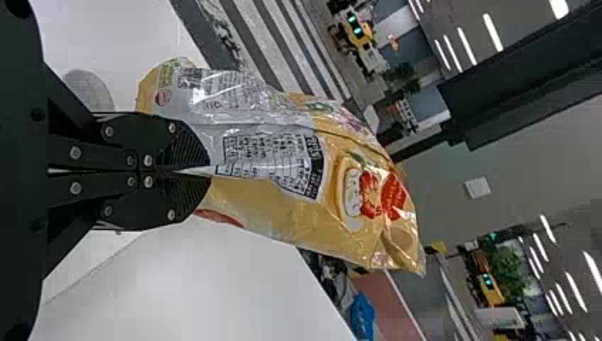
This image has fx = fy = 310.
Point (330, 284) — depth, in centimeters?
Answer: About 211.9 cm.
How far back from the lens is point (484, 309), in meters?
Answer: About 7.285 m.
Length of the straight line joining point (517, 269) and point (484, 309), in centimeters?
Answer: About 178.7 cm.
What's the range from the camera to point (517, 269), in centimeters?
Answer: About 818.2 cm.
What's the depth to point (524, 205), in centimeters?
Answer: About 197.8 cm.
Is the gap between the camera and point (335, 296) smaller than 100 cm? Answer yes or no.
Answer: No.
